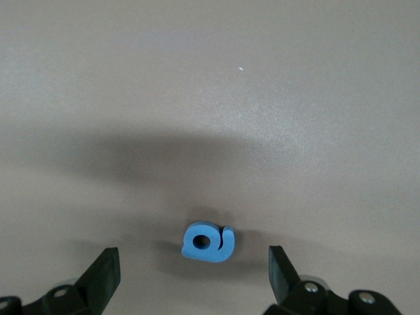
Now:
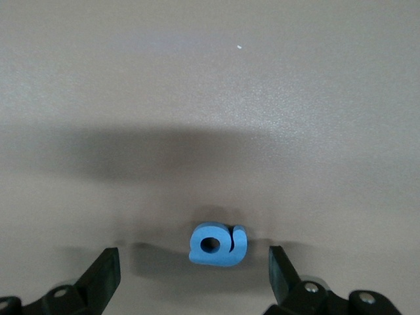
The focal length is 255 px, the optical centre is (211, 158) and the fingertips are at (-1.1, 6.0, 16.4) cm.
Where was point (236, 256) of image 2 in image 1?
[224, 253]
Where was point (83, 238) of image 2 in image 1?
[87, 232]
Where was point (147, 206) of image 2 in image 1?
[148, 204]
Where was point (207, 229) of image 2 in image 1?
[200, 228]
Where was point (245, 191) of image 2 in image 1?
[236, 196]
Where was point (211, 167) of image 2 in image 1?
[208, 172]
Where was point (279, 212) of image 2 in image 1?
[265, 217]
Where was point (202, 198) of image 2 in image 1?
[197, 199]
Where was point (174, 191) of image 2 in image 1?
[173, 191]
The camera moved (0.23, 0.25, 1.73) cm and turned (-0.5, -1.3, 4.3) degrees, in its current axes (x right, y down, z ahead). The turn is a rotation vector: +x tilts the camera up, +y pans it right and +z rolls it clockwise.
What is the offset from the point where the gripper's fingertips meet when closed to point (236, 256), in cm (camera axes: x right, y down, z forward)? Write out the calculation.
Same point in image 1: (224, 253)
Lens distortion: small
With the camera's turn undone = (224, 253) rotated by (0.5, 1.3, -4.3) degrees = (237, 249)
Shift in y = 249 - 256 = -7 px, too small to triangulate
Depth by eye ≈ 14.6 cm
Right of the camera = (x - centre x) · depth / focal length = (236 - 211) · 14.6 / 255 = 1.4 cm
Down from the camera = (y - centre y) · depth / focal length = (256 - 158) · 14.6 / 255 = 5.6 cm
From the fingertips = (right, down, depth) - fingertips = (1.4, 5.6, 14.6) - (-1.1, 6.0, 16.4) = (2.5, -0.4, -1.8) cm
Between the fingers? maybe
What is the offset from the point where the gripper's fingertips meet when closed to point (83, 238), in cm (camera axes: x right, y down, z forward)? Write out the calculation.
Same point in image 1: (87, 232)
Lens distortion: small
With the camera's turn undone = (87, 232) rotated by (0.5, 1.3, -4.3) degrees = (100, 238)
Shift in x = 100 - 83 = 17 px
Pixels from centre = 100 - 211 = -111 px
Depth = (focal length · move right - pixels from centre · move ahead) / shift = (255 · 0.23 - (-111) · 1.73) / 17 = (58.65 - (-192.03)) / 17 = 250.68 / 17 = 14.7 cm
Right of the camera = (x - centre x) · depth / focal length = (83 - 211) · 14.7 / 255 = -7.4 cm
Down from the camera = (y - centre y) · depth / focal length = (238 - 158) · 14.7 / 255 = 4.6 cm
From the fingertips = (right, down, depth) - fingertips = (-7.4, 4.6, 14.7) - (-1.1, 6.0, 16.4) = (-6.3, -1.4, -1.7) cm
Between the fingers? no
